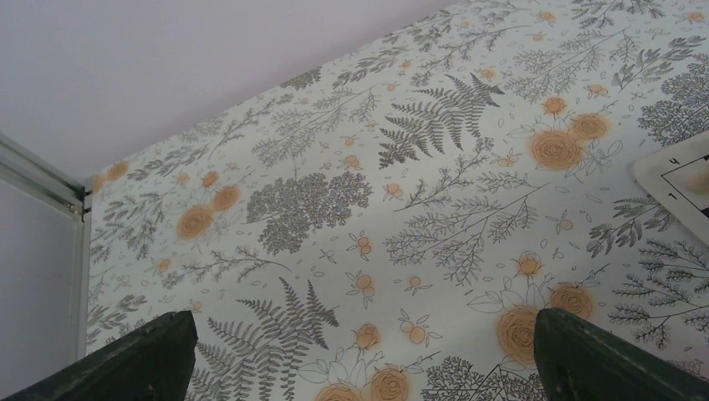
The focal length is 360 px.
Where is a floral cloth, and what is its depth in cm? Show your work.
Position in the image: (405, 204)
Opposite edges: (94, 200), (655, 200)
Size in pixels = 655 - 94 = 561 px
True size ≈ 57.4 cm
Depth = focal length × true size / size in pixels = 360 × 57.4 / 561 = 36.8 cm
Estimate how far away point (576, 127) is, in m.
0.339
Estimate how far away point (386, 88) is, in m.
0.423
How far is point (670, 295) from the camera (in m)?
0.251
